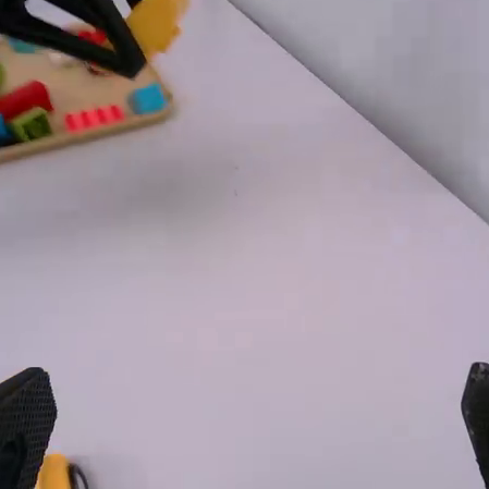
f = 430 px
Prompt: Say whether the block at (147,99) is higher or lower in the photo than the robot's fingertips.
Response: The block at (147,99) is higher in the photo.

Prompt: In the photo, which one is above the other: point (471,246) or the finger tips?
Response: Point (471,246) appears above the finger tips in the photo.

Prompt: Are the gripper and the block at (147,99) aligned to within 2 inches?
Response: No

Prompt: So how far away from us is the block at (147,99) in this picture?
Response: Looks like 18.7 inches.

